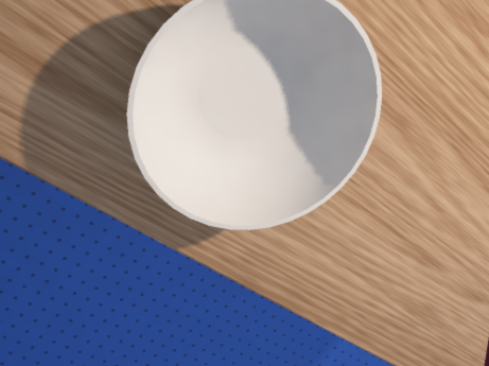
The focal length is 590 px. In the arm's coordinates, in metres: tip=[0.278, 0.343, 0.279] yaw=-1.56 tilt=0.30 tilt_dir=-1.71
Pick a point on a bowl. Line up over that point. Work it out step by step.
Bowl: at (254, 104)
Going straight down, the gripper lands at: (137, 80)
Offset right in the image ≈ 0.072 m
Offset up in the image ≈ -0.035 m
Image right, in the arm's axes = (cos(yaw), sin(yaw)) = (cos(-1.56), sin(-1.56)) = (0.011, -1.000)
Image up, in the arm's axes = (-sin(yaw), cos(yaw)) = (1.000, 0.011)
Move = offset right × image right + offset up × image up = 0.072 × (0.011, -1.000) + (-0.035) × (1.000, 0.011) = (-0.034, -0.072) m
New position = tip + move = (0.278, 0.343) + (-0.034, -0.072) = (0.244, 0.271) m
Length of the move = √((-0.034)² + (-0.072)²) = 0.080 m
Already lined up (within 0.02 m)? 0.080 ≥ 0.02, so no
